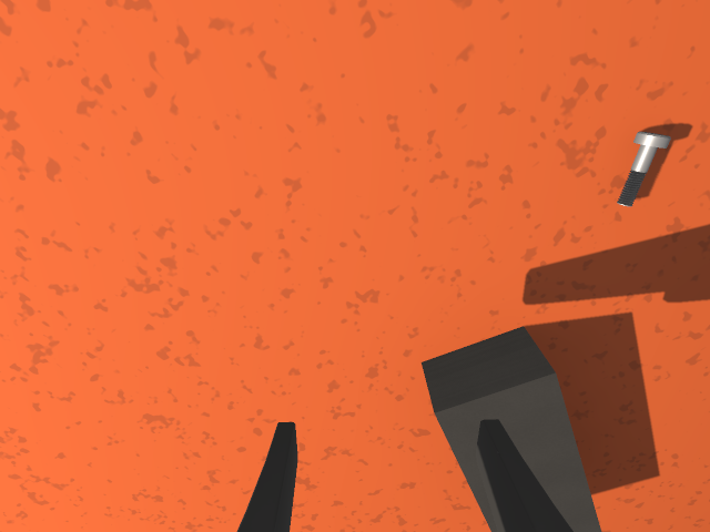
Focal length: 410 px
### Please tell me the depth of the bolt located at <641, 164> as seen from the camera. Measure in cm. A rough figure will do.
13 cm

### Looking at this photo, is the point at <7, 484> or the block located at <525, 411> farther from where the picture was taken?
the point at <7, 484>

### Okay, the point at <287, 93> versus the point at <320, 345>: which one's closer to the camera?
the point at <287, 93>

### What's the distance to the point at <442, 241> from the camera position, in cm? A rough figure will do.
15 cm

### please estimate depth for the point at <80, 124>
Measure in cm. A rough figure will do.
13 cm

### Calculate the distance from the point at <80, 124> to the bolt located at <641, 164>. Measure in cm. A rough figure will do.
18 cm

